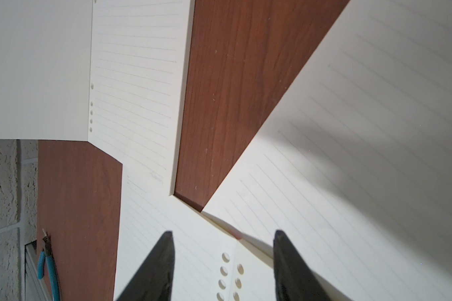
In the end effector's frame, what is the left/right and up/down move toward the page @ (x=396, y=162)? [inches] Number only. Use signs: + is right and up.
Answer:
[2.7, 1.3]
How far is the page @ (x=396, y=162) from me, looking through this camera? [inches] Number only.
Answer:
3.6
